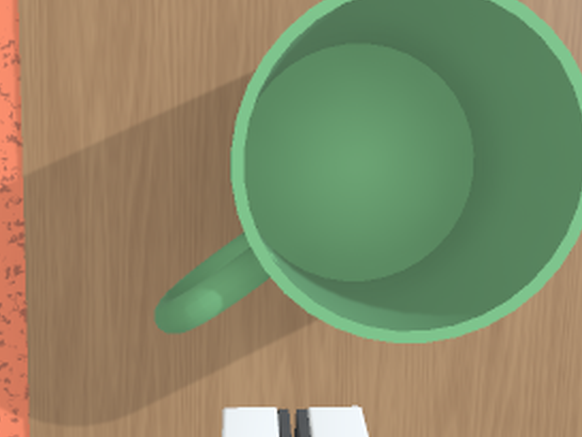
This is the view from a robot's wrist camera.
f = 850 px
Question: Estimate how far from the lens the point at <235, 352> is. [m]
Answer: 0.31 m

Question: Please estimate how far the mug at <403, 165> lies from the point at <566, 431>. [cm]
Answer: 12 cm

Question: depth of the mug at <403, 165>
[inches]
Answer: 12 in

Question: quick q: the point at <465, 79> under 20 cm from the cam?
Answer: No

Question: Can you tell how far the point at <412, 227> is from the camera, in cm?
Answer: 30 cm

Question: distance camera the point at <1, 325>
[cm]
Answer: 30 cm

